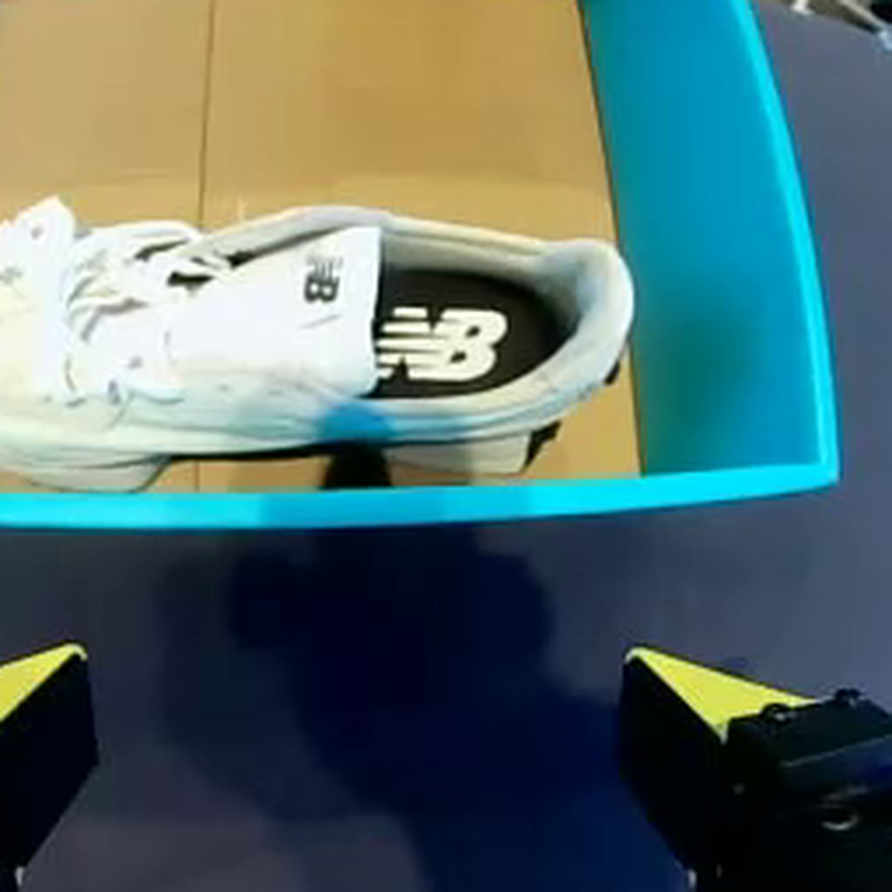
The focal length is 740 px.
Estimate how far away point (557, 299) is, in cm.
26.2
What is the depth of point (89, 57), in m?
0.342
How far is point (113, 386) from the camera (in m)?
0.233
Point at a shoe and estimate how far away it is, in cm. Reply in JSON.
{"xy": [246, 351], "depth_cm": 21.7}
